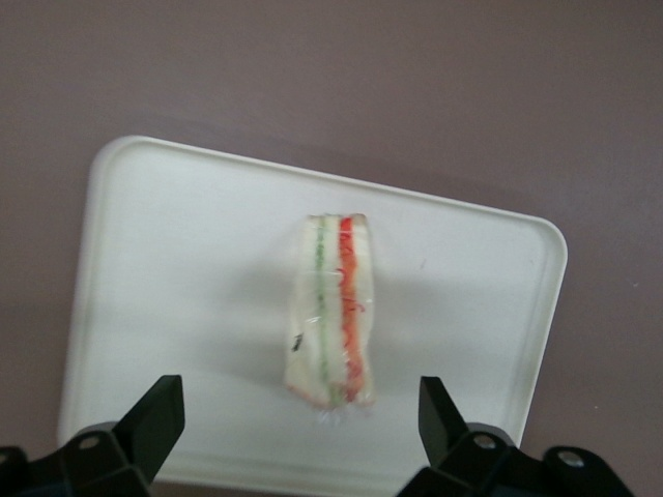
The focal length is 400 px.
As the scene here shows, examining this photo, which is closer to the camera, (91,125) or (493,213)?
(91,125)

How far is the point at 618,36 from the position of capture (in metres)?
0.328

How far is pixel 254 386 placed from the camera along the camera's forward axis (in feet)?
1.063

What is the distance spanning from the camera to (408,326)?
0.333 m

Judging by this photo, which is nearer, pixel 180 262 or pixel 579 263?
pixel 180 262

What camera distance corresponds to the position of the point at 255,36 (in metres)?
0.299

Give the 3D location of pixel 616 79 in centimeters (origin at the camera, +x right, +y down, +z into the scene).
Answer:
(23.4, -14.5, 33.1)

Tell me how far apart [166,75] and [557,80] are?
0.309 metres

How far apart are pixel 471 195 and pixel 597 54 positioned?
6.09 inches

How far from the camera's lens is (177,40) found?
0.964 ft

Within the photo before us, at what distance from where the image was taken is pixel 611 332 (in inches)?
14.00

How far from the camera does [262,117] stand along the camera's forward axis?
0.305 meters

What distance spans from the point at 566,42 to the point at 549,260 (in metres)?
0.178

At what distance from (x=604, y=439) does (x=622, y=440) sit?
0.058ft

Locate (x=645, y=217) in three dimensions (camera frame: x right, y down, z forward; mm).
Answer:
(271, -31, 347)

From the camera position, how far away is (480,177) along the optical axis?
0.328m

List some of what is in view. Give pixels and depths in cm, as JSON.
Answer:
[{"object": "tray", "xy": [185, 260], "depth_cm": 30.8}]
